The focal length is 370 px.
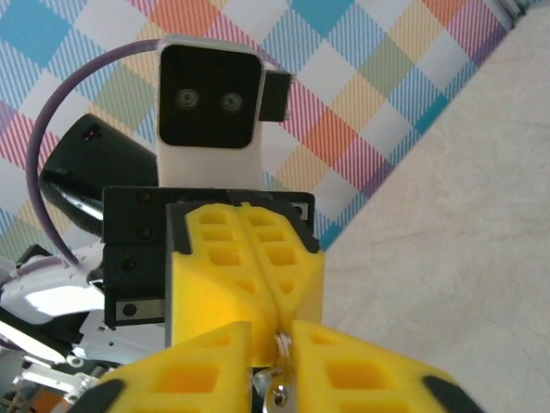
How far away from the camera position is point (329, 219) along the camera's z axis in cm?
79.4

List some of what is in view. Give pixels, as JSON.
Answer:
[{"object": "small silvery key", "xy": [278, 397]}]

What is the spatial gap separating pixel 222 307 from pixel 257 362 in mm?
17

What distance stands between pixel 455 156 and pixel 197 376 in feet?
2.016

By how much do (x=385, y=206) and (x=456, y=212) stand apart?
15.1 cm

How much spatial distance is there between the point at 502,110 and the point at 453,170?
11.5 cm

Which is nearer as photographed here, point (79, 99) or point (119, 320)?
point (119, 320)

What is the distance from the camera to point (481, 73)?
66.0cm

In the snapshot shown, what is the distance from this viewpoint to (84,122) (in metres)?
0.213

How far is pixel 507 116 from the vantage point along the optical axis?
1.809 ft

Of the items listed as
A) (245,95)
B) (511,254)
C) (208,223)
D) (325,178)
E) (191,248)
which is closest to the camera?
(191,248)

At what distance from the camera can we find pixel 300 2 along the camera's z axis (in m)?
0.642

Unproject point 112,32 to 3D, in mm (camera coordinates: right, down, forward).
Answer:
(-273, -293, 596)

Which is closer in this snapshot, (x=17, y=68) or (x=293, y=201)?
(x=293, y=201)

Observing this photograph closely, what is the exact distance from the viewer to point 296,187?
2.476 feet

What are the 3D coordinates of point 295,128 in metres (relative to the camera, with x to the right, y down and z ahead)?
(0.040, -0.153, 0.714)

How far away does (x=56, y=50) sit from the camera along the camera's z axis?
588 mm

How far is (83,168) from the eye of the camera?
0.206 metres
